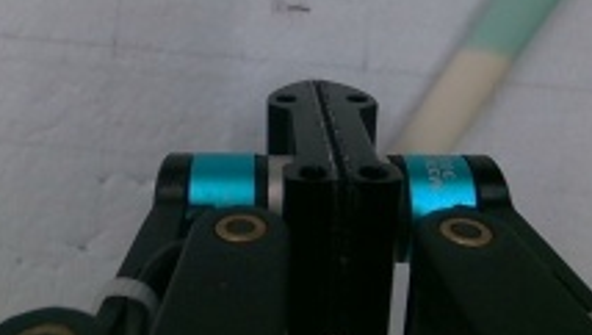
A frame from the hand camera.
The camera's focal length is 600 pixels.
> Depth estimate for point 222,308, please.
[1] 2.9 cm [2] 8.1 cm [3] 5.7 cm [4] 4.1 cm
[3]
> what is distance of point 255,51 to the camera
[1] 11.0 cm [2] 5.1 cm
[1]
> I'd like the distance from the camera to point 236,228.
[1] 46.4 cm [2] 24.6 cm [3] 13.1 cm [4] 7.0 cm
[4]
